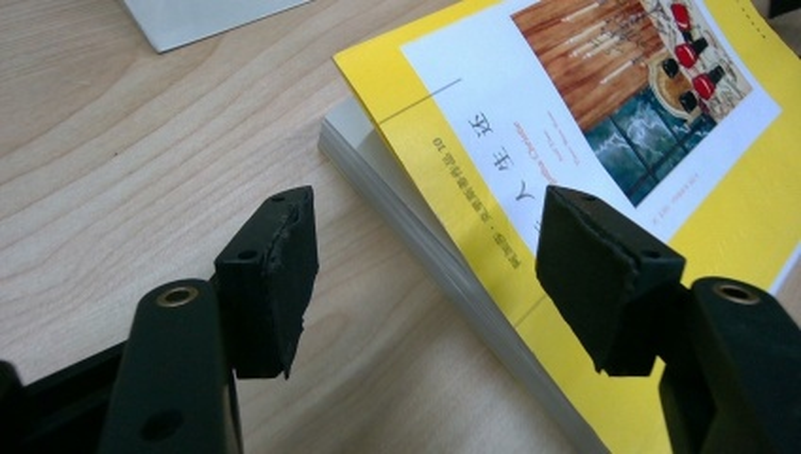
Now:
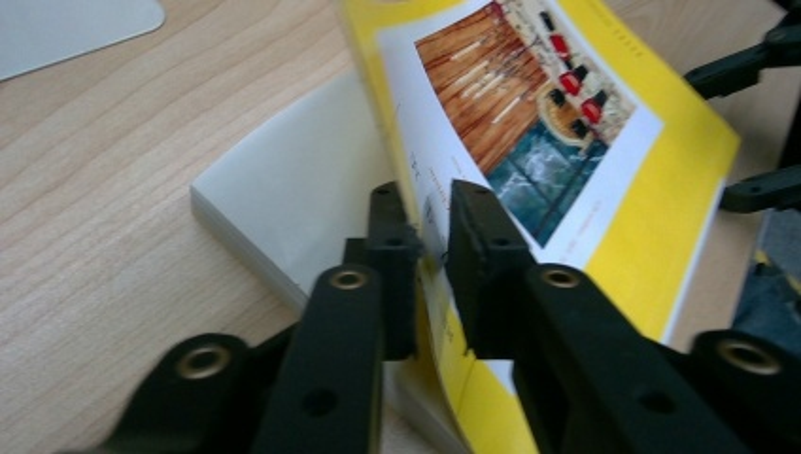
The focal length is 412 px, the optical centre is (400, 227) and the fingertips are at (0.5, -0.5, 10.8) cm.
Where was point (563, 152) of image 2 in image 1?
[668, 121]
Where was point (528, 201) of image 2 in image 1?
[625, 161]
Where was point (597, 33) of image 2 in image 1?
[722, 8]
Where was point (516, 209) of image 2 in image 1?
[611, 167]
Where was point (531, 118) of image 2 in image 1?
[640, 83]
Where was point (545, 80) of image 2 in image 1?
[660, 48]
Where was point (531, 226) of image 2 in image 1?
[625, 185]
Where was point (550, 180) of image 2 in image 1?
[650, 146]
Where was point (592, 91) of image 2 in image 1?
[707, 66]
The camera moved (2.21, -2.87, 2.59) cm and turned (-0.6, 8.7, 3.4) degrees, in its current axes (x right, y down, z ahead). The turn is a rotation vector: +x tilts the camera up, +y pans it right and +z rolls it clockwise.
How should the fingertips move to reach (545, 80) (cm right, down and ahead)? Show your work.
Same point in image 1: (660, 48)
Lens distortion: small
Corrected for the turn = (660, 48) rotated by (0.6, -8.7, -3.4) degrees = (571, 44)
Disparity in y = 44 - 80 = -36 px
Pixels from centre = 44 - 227 = -183 px
Depth = (focal length × move down - pixels from centre × move ahead) / disparity = (412 × (-2.87) - (-183) × 2.59) / (-36) = (-1182.44 - (-473.97)) / (-36) = -708.47 / (-36) = 19.7 cm
Right of the camera = (x - centre x) × depth / focal length = (545 - 400) × 19.7 / 412 = 6.9 cm
Down from the camera = (y - centre y) × depth / focal length = (80 - 227) × 19.7 / 412 = -7.0 cm
From the fingertips = (right, down, depth) - fingertips = (6.9, -7.0, 19.7) - (0.5, -0.5, 10.8) = (6.4, -6.5, 8.9) cm
If I closed now, would that point be between the fingertips? no
